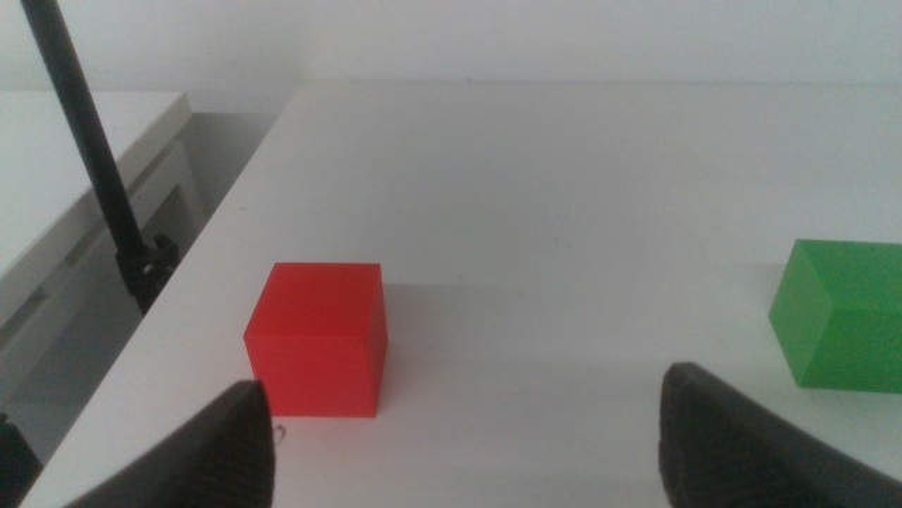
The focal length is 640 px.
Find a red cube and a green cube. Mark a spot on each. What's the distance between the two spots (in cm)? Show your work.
Red cube: at (317, 339), depth ≈ 26.8 cm
Green cube: at (842, 313), depth ≈ 27.5 cm
Gap across the image ≈ 22.4 cm
Depth gap = 27.5 - 26.8 = 0.7 cm
Distance = sqrt(gap across the image^2 + depth gap^2) = sqrt(22.4^2 + 0.7^2) = 22.4 cm
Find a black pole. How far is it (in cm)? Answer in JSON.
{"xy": [90, 155], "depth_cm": 43.2}
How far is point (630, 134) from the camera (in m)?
0.532
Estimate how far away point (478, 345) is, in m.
0.333
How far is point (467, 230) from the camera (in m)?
0.419
